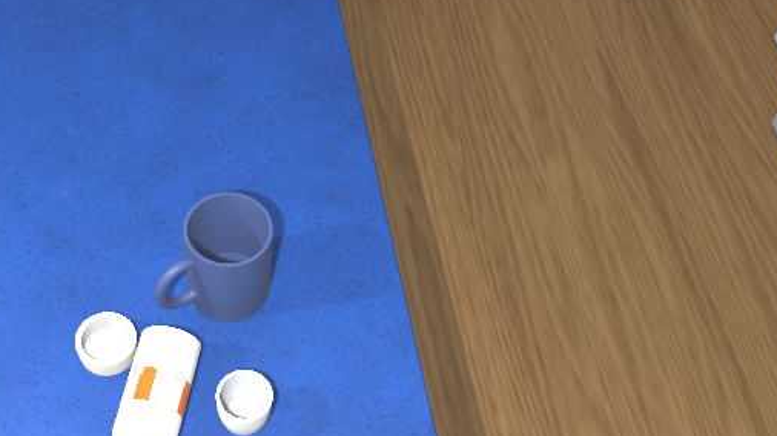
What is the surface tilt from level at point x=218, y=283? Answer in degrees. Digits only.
90
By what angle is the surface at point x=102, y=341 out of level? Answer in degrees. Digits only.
1
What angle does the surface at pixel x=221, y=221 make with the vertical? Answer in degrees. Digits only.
0
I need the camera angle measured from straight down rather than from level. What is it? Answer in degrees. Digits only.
35
